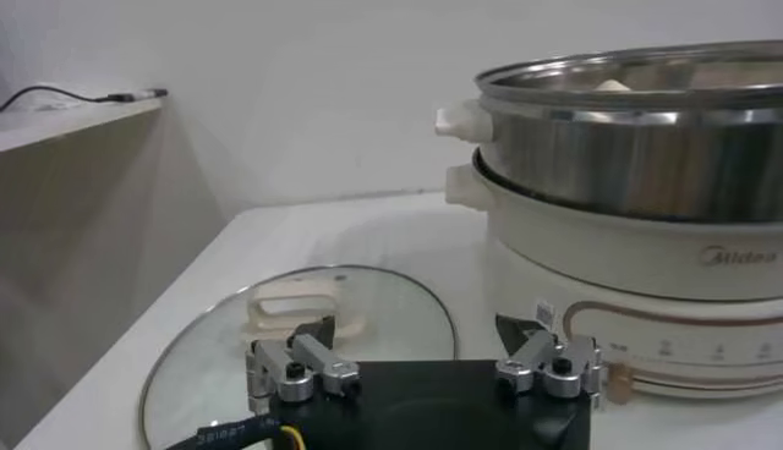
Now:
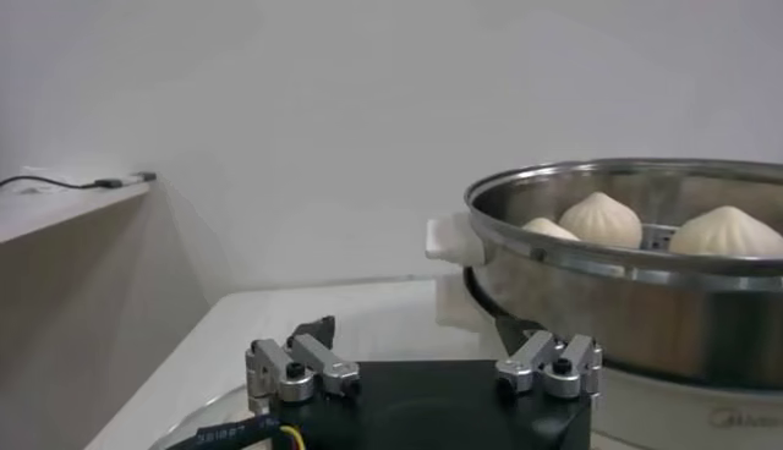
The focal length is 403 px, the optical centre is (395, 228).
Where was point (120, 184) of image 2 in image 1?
[132, 98]
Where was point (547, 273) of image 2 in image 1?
[555, 131]
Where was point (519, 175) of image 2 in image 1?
[530, 68]
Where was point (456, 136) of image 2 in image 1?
[467, 42]
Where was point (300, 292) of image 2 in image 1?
[314, 207]
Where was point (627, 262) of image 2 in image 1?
[634, 107]
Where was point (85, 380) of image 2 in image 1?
[117, 296]
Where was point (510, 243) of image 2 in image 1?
[519, 110]
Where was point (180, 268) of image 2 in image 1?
[196, 187]
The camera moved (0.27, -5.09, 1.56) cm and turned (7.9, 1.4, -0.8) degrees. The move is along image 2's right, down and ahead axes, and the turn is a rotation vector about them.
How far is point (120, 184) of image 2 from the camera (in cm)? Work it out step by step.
Match in image 1: (132, 98)
Lens distortion: small
Without the rotation = (132, 98) rotated by (-7.9, -1.4, 0.8) degrees = (129, 152)
Disparity in y = 152 - 184 = -32 px
Pixels from centre = 152 - 228 = -76 px
Depth = (focal length * move down - pixels from centre * move ahead) / disparity = (403 * (-5.09) - (-76) * 1.56) / (-32) = (-2051.27 - (-118.56)) / (-32) = -1932.71 / (-32) = 60.4 cm
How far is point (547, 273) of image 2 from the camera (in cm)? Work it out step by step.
Match in image 1: (555, 131)
Lens distortion: small
Without the rotation = (555, 131) rotated by (-7.9, -1.4, 0.8) degrees = (541, 191)
Disparity in y = 191 - 273 = -82 px
Pixels from centre = 191 - 228 = -37 px
Depth = (focal length * move down - pixels from centre * move ahead) / disparity = (403 * (-5.09) - (-37) * 1.56) / (-82) = (-2051.27 - (-57.72)) / (-82) = -1993.55 / (-82) = 24.3 cm
